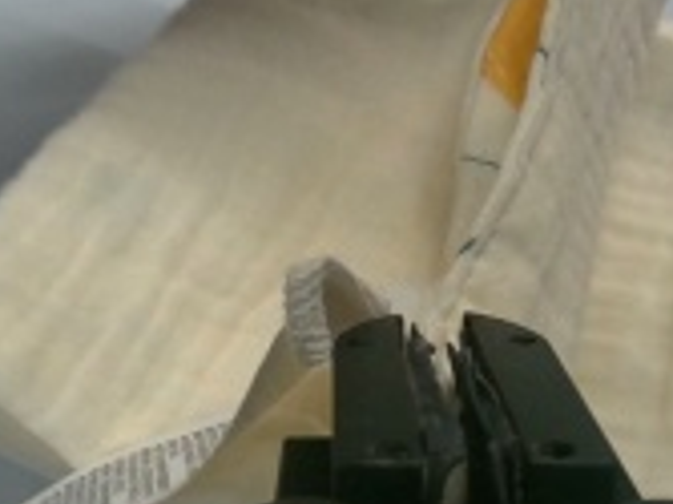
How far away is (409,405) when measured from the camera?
8.4cm

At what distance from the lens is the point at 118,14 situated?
0.842ft

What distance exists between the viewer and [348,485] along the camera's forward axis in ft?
0.245

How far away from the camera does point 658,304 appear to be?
16.7 centimetres
